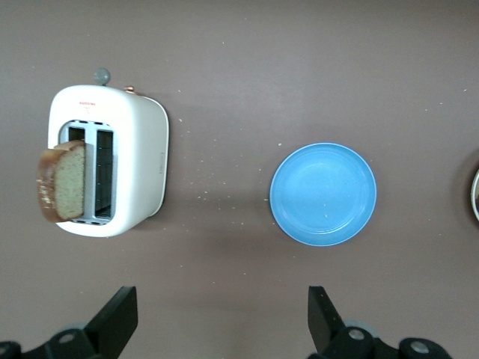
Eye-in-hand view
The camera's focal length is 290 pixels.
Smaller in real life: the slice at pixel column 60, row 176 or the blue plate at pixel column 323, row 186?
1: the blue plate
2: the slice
2
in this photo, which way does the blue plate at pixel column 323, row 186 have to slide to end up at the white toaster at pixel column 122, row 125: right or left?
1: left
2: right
1
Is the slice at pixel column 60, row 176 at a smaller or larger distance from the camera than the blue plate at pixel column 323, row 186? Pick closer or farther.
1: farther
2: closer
2
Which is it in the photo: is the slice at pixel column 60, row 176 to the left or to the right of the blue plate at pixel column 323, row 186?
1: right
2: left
2
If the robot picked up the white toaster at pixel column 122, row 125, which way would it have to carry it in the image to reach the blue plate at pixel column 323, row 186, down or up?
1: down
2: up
1
